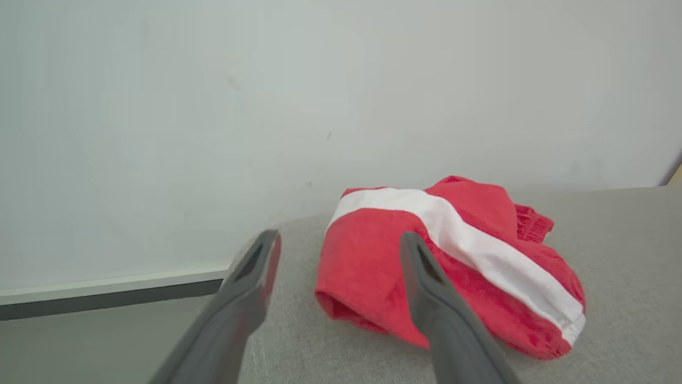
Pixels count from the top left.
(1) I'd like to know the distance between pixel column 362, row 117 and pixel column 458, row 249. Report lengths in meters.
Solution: Estimated: 0.404 meters.
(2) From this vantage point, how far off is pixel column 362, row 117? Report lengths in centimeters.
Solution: That's 55.1 centimeters.
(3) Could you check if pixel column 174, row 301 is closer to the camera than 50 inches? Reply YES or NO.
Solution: YES
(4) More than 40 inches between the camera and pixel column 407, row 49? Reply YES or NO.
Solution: NO
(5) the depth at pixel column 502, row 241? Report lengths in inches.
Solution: Somewhere near 7.4 inches.
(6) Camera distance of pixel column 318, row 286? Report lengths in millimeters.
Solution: 159 millimeters.
